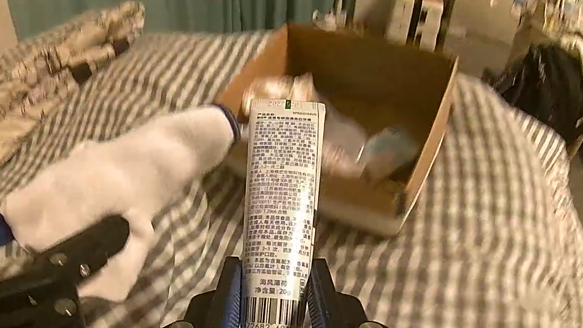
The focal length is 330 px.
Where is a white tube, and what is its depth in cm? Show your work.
Position in the image: (285, 131)
Endpoints: (244, 240), (312, 246)
Span in pixels = sqrt((312 - 244)^2 + (246 - 240)^2) = 68 px
Actual span: about 2.3 cm
Depth = focal length * actual span / span in pixels = 330 * 2.3 / 68 = 11.2 cm
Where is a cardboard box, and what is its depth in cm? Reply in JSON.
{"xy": [380, 83], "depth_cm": 38.4}
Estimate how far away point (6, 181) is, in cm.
37.3
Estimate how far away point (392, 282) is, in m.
0.255
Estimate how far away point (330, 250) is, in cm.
31.7
